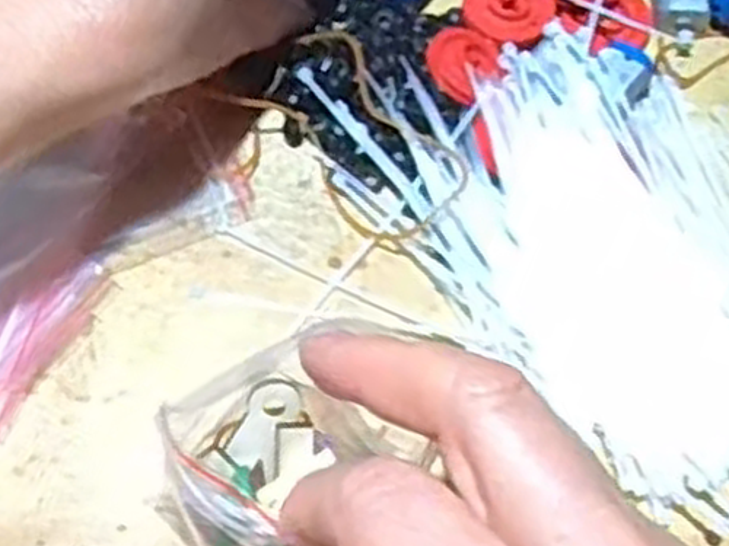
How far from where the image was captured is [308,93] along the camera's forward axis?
14.94 inches

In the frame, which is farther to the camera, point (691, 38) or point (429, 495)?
point (691, 38)

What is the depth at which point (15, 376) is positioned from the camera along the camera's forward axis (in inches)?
13.36

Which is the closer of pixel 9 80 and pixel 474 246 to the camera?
pixel 9 80

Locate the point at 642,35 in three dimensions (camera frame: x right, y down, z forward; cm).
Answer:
(10.2, -8.8, 40.0)

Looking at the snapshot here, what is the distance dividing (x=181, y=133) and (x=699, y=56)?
191 millimetres

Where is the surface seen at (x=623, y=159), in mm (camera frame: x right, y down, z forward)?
(87, -39, 368)

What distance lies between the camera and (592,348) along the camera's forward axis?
346 mm

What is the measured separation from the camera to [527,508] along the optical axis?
7.68 inches

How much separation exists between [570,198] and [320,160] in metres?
0.086

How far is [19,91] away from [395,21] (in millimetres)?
153

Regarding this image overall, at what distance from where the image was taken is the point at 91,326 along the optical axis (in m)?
0.352

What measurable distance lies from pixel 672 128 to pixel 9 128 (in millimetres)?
225

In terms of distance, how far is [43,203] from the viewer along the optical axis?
366 mm

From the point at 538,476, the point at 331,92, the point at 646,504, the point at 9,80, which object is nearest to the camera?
the point at 538,476

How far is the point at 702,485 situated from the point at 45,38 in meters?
0.229

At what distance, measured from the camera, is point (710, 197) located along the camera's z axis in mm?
373

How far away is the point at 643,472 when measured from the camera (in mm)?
329

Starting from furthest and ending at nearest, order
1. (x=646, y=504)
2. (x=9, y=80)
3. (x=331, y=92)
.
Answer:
(x=331, y=92)
(x=646, y=504)
(x=9, y=80)

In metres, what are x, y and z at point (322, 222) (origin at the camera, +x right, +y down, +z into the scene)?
(-0.014, -0.018, 0.370)

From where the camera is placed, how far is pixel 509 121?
1.202 feet

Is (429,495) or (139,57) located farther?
(139,57)

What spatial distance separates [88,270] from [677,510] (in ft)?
0.646
